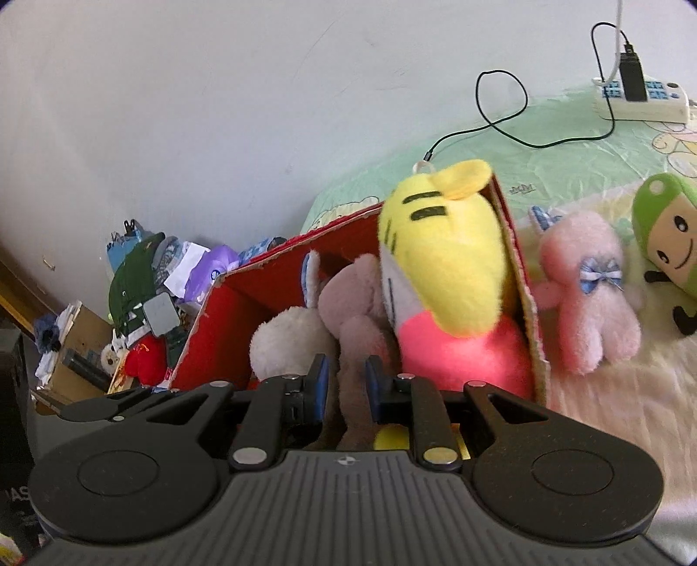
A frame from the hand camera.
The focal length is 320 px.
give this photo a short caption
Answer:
gripper over a box of stuffed toys
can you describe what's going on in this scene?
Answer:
a black gripper is positioned in front of an open box with a red inside, which is filled with soft toys. more plush toys lie on a light-coloured cover to the right, with a power strip and a black cable behind them. on the left there's a cluttered pile of clothes and other odds and ends against a plain pale wall.
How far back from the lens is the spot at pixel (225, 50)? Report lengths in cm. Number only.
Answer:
46.6
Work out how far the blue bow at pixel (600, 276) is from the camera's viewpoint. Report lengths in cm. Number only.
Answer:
18.1
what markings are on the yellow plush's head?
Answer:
dark stripes
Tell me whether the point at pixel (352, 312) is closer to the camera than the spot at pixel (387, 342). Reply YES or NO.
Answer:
NO
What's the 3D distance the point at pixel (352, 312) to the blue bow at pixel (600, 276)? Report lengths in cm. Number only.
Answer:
18.3
